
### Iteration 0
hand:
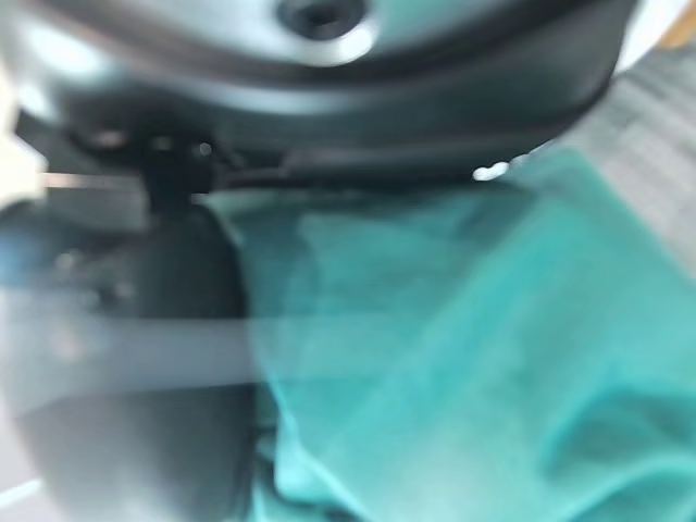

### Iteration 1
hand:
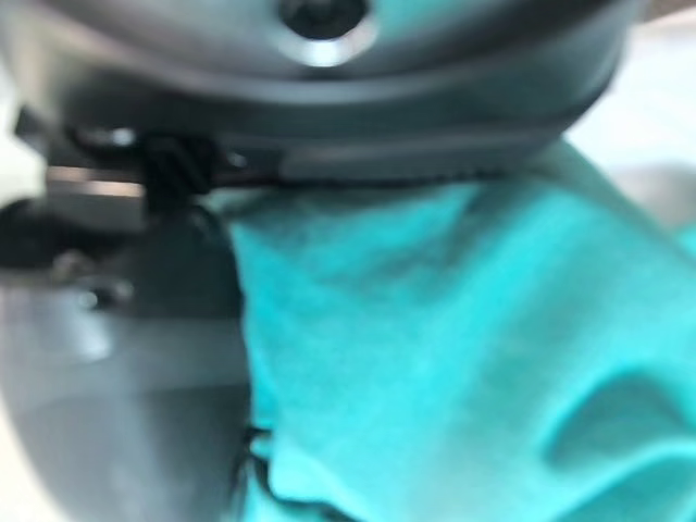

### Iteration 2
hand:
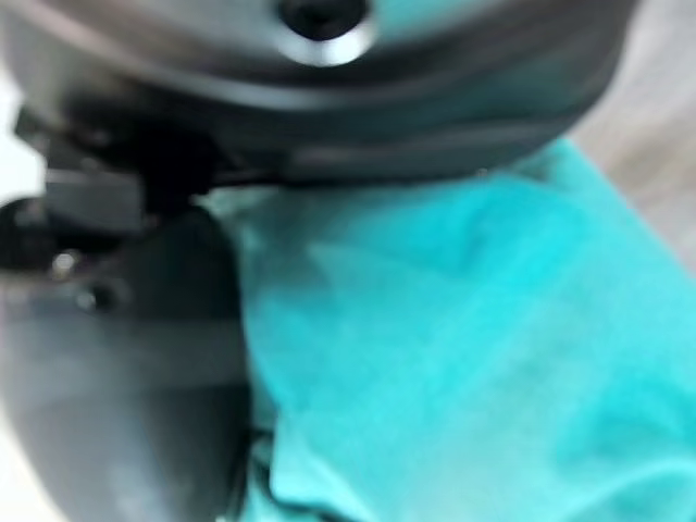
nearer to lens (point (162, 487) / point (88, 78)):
Point (88, 78)
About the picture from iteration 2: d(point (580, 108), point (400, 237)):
4.3 centimetres
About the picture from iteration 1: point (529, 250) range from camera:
8.1 centimetres
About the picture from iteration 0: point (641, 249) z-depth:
6.6 centimetres
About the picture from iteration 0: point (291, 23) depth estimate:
5.0 centimetres
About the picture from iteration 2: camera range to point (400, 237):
8.2 centimetres
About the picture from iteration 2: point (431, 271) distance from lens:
8.2 centimetres
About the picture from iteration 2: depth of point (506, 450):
8.0 centimetres
